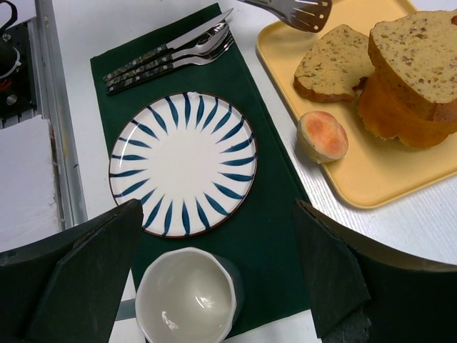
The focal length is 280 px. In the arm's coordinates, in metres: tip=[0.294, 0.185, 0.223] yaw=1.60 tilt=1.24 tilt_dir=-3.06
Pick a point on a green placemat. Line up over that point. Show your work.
Green placemat: at (255, 239)
Spot straight below the gripper: (248, 245)
Error right in the picture ≈ 0.008 m
Error up in the picture ≈ 0.008 m
Picture right, in the arm's axes = (cos(yaw), sin(yaw)) = (cos(1.60), sin(1.60)) = (-0.029, 1.000)
Picture up, in the arm's axes = (-sin(yaw), cos(yaw)) = (-1.000, -0.029)
Move = error right × picture right + error up × picture up = 0.008 × (-0.029, 1.000) + 0.008 × (-1.000, -0.029) = (-0.008, 0.008) m
Target = tip + move = (0.294, 0.185) + (-0.008, 0.008) = (0.286, 0.193) m
Distance to move = √((-0.008)² + 0.008²) = 0.011 m
Lined up before the move (within 0.02 m)? 0.011 < 0.02, so yes
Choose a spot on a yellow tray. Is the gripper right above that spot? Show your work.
Yellow tray: at (380, 171)
Spot straight below the gripper: (248, 245)
Error right in the picture ≈ 0.162 m
Error up in the picture ≈ 0.087 m
Picture right, in the arm's axes = (cos(yaw), sin(yaw)) = (cos(1.60), sin(1.60)) = (-0.029, 1.000)
Picture up, in the arm's axes = (-sin(yaw), cos(yaw)) = (-1.000, -0.029)
Move = error right × picture right + error up × picture up = 0.162 × (-0.029, 1.000) + 0.087 × (-1.000, -0.029) = (-0.092, 0.159) m
Target = tip + move = (0.294, 0.185) + (-0.092, 0.159) = (0.202, 0.344) m
Distance to move = √((-0.092)² + 0.159²) = 0.184 m
Lined up (within 0.02 m)? 0.184 ≥ 0.02, so no
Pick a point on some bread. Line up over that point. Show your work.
Bread: at (333, 66)
Spot straight below the gripper: (248, 245)
Error right in the picture ≈ 0.118 m
Error up in the picture ≈ 0.229 m
Picture right, in the arm's axes = (cos(yaw), sin(yaw)) = (cos(1.60), sin(1.60)) = (-0.029, 1.000)
Picture up, in the arm's axes = (-sin(yaw), cos(yaw)) = (-1.000, -0.029)
Move = error right × picture right + error up × picture up = 0.118 × (-0.029, 1.000) + 0.229 × (-1.000, -0.029) = (-0.232, 0.111) m
Target = tip + move = (0.294, 0.185) + (-0.232, 0.111) = (0.062, 0.296) m
Distance to move = √((-0.232)² + 0.111²) = 0.257 m
Lined up before the move (within 0.02 m)? 0.257 ≥ 0.02, so no
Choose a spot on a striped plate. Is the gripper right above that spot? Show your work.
Striped plate: at (184, 156)
Spot straight below the gripper: (248, 245)
Error right in the picture ≈ -0.086 m
Error up in the picture ≈ 0.118 m
Picture right, in the arm's axes = (cos(yaw), sin(yaw)) = (cos(1.60), sin(1.60)) = (-0.029, 1.000)
Picture up, in the arm's axes = (-sin(yaw), cos(yaw)) = (-1.000, -0.029)
Move = error right × picture right + error up × picture up = -0.086 × (-0.029, 1.000) + 0.118 × (-1.000, -0.029) = (-0.116, -0.089) m
Target = tip + move = (0.294, 0.185) + (-0.116, -0.089) = (0.178, 0.096) m
Distance to move = √((-0.116)² + (-0.089)²) = 0.146 m
Lined up (within 0.02 m)? 0.146 ≥ 0.02, so no
